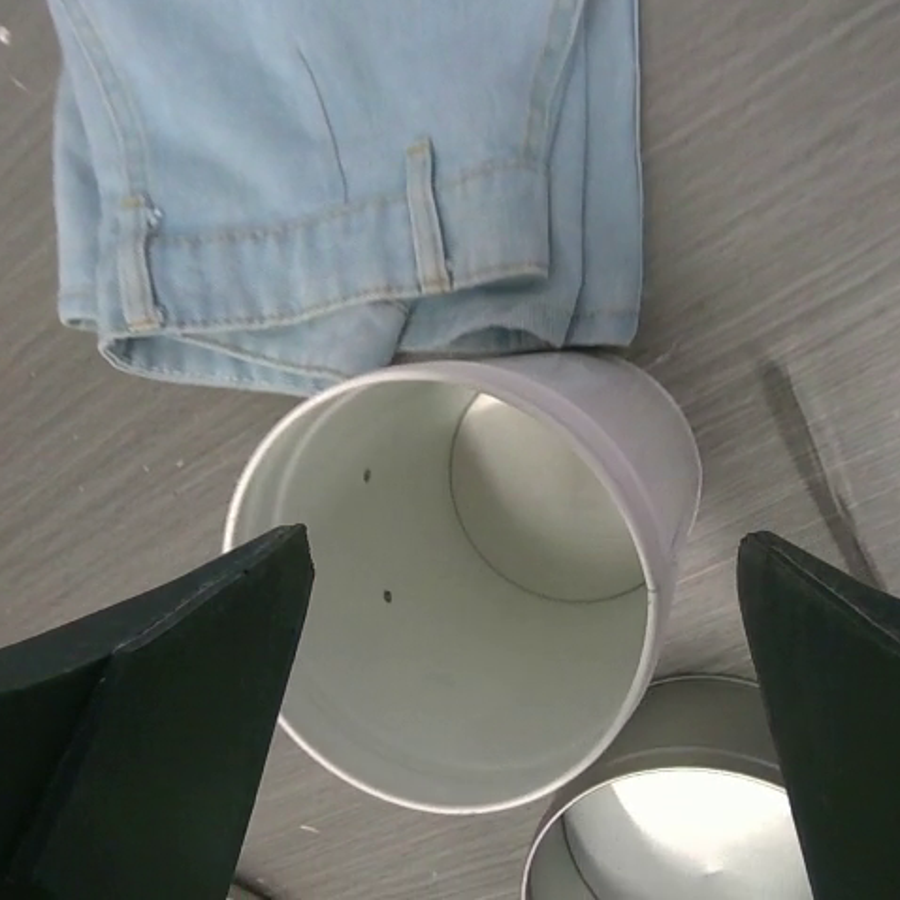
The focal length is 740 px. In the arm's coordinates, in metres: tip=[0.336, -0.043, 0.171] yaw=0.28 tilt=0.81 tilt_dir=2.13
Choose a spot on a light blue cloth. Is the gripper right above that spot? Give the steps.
Light blue cloth: at (309, 189)
Spot straight below the gripper: (639, 461)
Gap right in the image ≈ -0.130 m
Gap up in the image ≈ 0.111 m
Image right, in the arm's axes = (cos(yaw), sin(yaw)) = (cos(0.28), sin(0.28)) = (0.961, 0.276)
Image up, in the arm's axes = (-sin(yaw), cos(yaw)) = (-0.276, 0.961)
Move = gap right · image right + gap up · image up = -0.130 · (0.961, 0.276) + 0.111 · (-0.276, 0.961) = (-0.156, 0.071) m
Target = tip + move = (0.336, -0.043) + (-0.156, 0.071) = (0.180, 0.028) m
Distance to move = √((-0.156)² + 0.071²) = 0.171 m
Lined up (within 0.02 m)? 0.171 ≥ 0.02, so no
